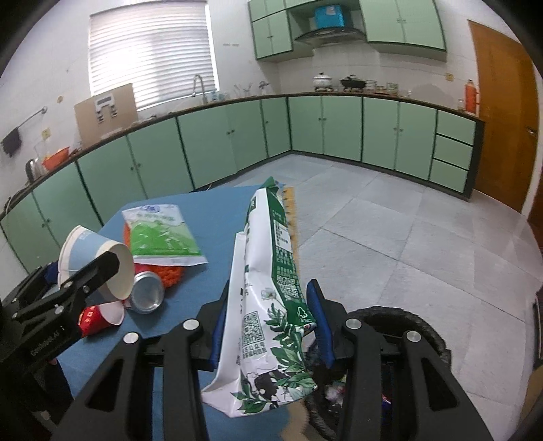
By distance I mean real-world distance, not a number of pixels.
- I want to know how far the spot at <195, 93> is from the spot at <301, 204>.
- The distance is about 1.66 meters.
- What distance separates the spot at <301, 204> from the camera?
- I'd estimate 1.46 meters.
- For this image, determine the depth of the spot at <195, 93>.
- That's 1.76 meters.
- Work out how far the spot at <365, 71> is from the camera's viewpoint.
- Depth: 1.71 meters.
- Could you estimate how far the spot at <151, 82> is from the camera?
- Somewhere near 1.42 meters.
